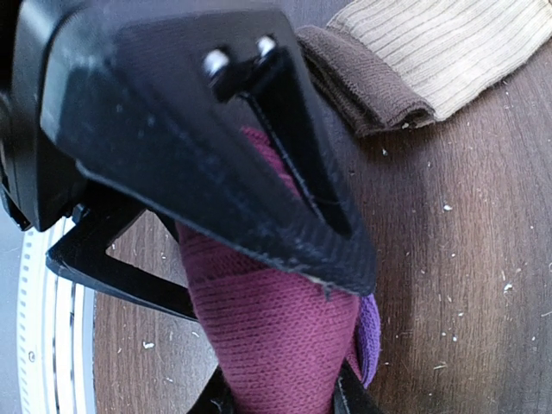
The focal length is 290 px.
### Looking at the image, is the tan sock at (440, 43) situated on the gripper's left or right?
Right

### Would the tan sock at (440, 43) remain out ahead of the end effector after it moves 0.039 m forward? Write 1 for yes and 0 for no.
1

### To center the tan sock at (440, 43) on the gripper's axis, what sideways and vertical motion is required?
Right: 0.065 m, up: 0.110 m

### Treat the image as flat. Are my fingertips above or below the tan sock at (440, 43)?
Below

